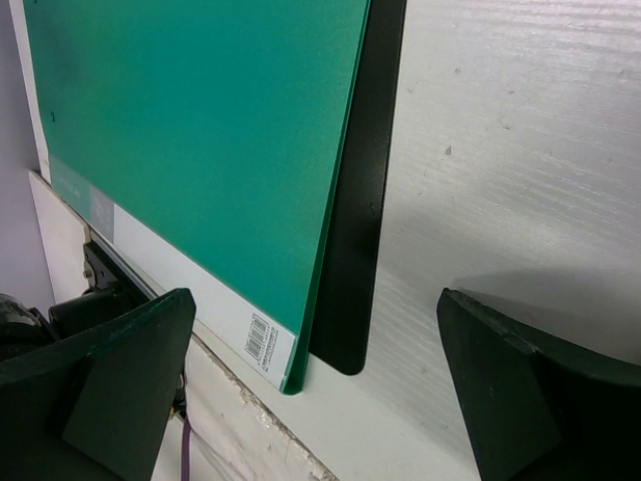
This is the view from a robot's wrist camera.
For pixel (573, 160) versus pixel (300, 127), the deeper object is pixel (300, 127).
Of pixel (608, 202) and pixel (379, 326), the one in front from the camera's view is pixel (608, 202).
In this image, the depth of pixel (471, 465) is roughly 16.3 centimetres.
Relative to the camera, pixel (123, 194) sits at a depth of 28.9 centimetres.
